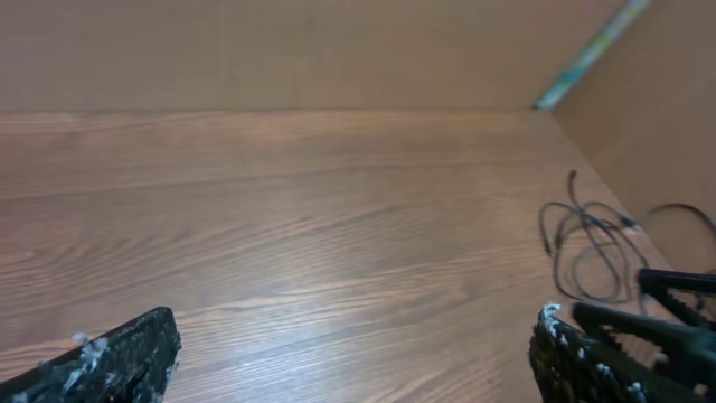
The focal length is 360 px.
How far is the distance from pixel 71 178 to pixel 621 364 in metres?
0.668

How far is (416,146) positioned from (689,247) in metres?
0.620

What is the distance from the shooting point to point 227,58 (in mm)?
613

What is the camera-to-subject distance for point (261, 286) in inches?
20.54

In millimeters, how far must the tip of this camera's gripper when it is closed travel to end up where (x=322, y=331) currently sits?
442

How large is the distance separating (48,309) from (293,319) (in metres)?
0.294

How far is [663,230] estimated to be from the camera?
807 millimetres

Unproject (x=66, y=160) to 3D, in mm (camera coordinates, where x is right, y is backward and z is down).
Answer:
(-444, -546, -63)

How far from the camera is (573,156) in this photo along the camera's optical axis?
0.938 meters

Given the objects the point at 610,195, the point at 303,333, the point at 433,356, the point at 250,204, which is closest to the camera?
the point at 303,333

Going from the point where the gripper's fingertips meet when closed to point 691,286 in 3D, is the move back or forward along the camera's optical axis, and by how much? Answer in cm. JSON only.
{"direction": "forward", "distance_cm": 19.7}

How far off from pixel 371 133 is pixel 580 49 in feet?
1.851

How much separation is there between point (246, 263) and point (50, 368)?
19.29 inches

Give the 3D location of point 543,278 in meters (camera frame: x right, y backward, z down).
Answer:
(0.344, -0.677, 0.142)

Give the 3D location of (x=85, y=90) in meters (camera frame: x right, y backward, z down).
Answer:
(-0.439, -0.577, -0.179)

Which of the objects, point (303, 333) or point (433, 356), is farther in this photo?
point (433, 356)

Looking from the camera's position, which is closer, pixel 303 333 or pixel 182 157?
pixel 303 333

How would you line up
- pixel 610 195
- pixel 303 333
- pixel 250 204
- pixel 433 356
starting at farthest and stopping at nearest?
pixel 610 195, pixel 250 204, pixel 433 356, pixel 303 333

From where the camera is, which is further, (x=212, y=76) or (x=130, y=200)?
(x=212, y=76)

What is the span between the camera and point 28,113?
572 millimetres

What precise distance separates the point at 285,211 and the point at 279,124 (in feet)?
0.655

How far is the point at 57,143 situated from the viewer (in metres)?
0.557

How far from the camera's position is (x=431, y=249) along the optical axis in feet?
2.107

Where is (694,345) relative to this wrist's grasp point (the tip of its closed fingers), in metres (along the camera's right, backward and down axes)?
(0.195, -0.114, 0.049)

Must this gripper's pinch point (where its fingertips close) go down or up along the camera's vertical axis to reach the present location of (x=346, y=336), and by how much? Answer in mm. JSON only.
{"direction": "down", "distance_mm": 156}

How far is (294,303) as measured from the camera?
52.0cm

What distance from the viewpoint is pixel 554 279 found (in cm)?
68.4
